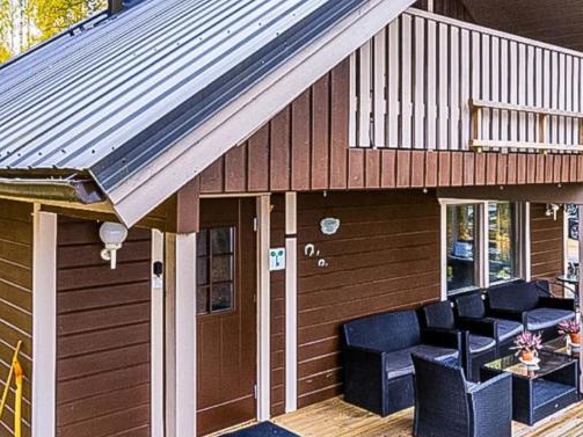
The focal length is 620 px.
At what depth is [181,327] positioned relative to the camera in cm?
292

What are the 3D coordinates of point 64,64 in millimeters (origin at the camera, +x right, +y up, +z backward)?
(-1941, 1328, -5487)

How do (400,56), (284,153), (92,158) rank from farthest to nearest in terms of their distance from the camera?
(400,56), (284,153), (92,158)

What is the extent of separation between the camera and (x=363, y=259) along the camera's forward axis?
6.11 m

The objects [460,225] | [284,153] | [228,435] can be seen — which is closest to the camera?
[284,153]

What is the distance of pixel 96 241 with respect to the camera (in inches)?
171

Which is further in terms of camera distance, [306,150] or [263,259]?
[263,259]

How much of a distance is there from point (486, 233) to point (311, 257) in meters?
3.03

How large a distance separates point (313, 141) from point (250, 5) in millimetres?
887

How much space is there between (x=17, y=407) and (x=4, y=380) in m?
0.51

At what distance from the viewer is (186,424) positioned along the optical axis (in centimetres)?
297

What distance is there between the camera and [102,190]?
2283 millimetres

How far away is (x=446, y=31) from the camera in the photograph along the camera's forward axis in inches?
167

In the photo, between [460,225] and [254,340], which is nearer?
[254,340]

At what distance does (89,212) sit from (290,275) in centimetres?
272

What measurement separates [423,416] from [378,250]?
1.88 meters

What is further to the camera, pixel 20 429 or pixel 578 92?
pixel 578 92

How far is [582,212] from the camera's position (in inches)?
233

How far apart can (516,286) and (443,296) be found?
1.18 meters

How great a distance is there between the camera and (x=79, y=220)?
4263 mm

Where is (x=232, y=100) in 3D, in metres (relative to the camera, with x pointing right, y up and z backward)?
(-0.25, 0.51, -2.71)

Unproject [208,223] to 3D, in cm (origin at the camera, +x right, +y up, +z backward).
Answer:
(-66, -4, -501)

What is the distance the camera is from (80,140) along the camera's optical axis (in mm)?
2592
